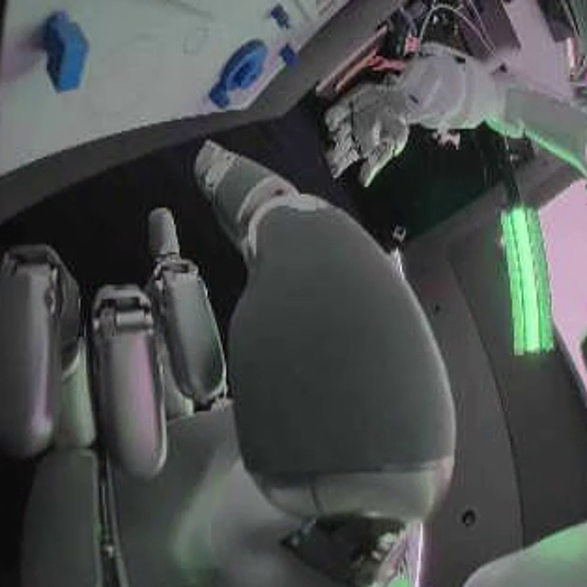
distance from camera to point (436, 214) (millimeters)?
2922 millimetres
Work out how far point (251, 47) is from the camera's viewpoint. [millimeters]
204 millimetres
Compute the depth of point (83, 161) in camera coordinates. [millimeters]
159 millimetres
